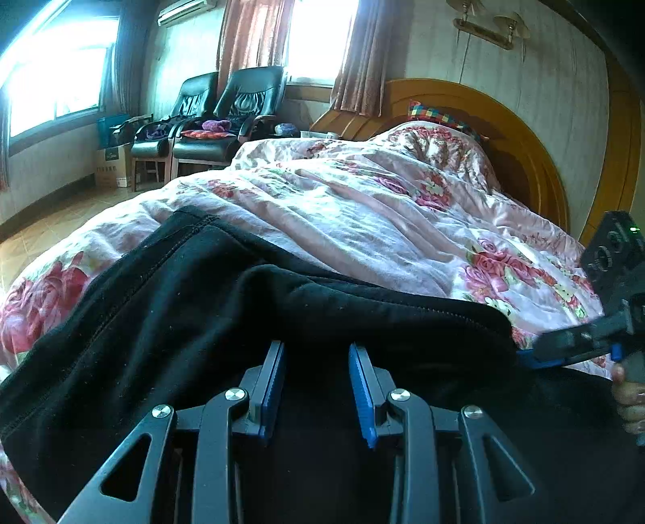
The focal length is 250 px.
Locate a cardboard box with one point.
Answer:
(113, 165)

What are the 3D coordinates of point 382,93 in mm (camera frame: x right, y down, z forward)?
(436, -1233, 1255)

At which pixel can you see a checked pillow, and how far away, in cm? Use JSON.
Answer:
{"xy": [435, 115], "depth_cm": 114.6}

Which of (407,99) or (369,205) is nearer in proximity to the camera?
(369,205)

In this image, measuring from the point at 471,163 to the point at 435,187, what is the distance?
821mm

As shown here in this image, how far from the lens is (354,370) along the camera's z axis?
0.318ft

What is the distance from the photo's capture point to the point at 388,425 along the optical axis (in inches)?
2.59

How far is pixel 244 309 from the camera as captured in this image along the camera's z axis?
10.9cm

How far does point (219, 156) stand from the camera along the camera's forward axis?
1268 mm

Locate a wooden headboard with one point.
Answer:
(524, 161)

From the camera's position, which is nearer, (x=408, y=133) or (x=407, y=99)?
(x=408, y=133)

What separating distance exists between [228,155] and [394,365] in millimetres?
1507

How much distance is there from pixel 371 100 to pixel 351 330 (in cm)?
171.3

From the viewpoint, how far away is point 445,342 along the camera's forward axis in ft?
0.368

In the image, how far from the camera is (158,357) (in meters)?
0.085

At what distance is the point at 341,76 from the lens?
1.240 meters

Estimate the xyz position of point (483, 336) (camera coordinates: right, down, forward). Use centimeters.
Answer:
(9.3, 3.1, 11.3)

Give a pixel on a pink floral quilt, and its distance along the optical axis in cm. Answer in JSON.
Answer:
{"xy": [363, 210], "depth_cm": 28.4}

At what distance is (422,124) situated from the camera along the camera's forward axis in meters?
1.094

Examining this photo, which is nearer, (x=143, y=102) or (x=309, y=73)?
(x=309, y=73)

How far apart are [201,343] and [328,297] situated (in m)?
0.060
